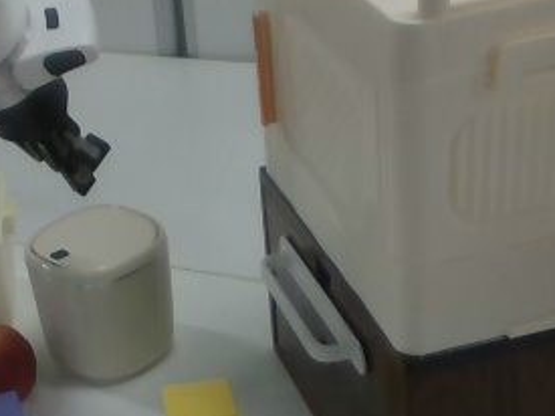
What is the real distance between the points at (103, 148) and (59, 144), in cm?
3.8
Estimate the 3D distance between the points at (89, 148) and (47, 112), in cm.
5.5
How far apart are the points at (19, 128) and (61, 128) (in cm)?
3.9
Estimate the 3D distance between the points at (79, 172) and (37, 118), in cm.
8.8
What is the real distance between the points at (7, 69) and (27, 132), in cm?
8.1
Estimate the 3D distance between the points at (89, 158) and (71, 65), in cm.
10.3
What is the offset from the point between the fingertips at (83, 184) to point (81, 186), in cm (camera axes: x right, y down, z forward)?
-0.1, 0.4, -1.4
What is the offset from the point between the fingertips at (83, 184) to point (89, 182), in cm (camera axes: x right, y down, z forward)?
0.6, 0.0, -1.5
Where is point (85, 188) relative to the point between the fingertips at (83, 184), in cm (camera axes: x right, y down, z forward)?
0.3, 0.6, -1.7
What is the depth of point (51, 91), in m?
0.997
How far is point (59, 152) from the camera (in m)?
1.062
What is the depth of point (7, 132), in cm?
101.0
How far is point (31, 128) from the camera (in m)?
1.005
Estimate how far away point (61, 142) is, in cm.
103.3
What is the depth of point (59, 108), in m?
1.012
